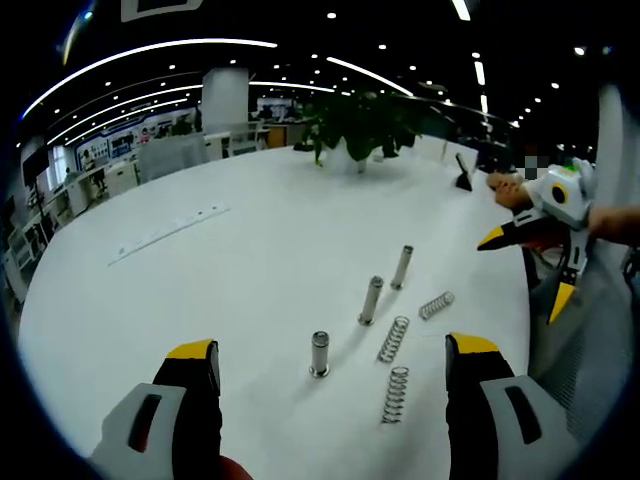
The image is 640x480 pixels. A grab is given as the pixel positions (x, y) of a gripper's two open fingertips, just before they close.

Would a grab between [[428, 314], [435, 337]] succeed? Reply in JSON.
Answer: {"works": false, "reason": "finger_hits_object"}

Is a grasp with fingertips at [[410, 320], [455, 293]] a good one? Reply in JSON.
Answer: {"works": true}

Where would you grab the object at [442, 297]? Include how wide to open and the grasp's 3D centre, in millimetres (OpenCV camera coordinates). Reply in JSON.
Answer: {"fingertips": [[427, 297], [445, 315]], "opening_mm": 34, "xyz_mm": [130, 77, 227]}

